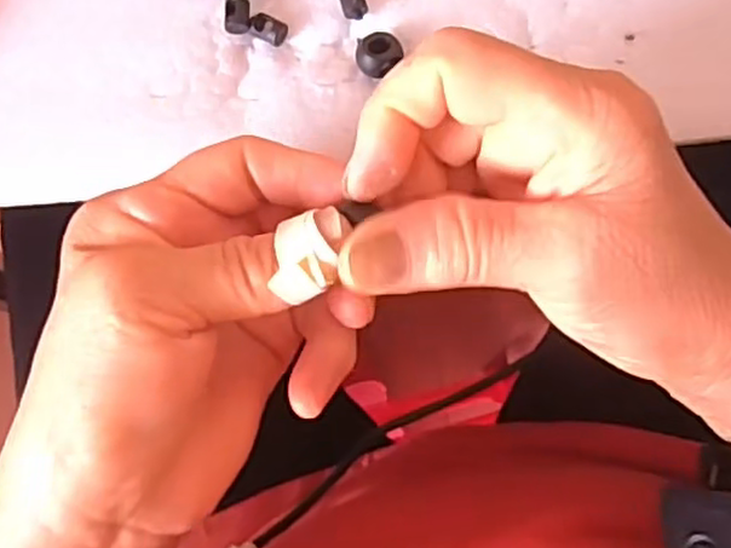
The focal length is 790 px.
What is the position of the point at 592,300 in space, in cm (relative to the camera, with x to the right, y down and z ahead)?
(5.7, 0.5, 20.1)

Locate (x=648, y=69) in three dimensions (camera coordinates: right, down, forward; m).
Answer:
(0.109, -0.080, 0.292)

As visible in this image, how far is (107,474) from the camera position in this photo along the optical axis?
212 millimetres

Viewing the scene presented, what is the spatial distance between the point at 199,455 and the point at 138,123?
0.409ft

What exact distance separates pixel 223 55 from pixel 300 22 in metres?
0.033

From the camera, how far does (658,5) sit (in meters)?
0.295

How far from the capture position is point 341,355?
24.5cm

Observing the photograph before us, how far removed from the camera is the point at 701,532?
0.780 feet

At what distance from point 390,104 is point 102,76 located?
0.461 feet

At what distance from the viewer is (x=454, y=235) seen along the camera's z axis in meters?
0.206

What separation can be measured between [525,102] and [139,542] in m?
0.158

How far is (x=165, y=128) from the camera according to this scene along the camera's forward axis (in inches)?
11.32

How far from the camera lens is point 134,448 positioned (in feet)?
0.695

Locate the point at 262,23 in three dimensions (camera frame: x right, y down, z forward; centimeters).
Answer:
(-4.1, -10.0, 29.7)

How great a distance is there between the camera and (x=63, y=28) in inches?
11.63

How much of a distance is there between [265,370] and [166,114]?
0.105 meters

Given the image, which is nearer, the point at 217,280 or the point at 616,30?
the point at 217,280

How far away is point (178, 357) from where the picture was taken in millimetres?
211

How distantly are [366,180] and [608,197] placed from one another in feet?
0.209
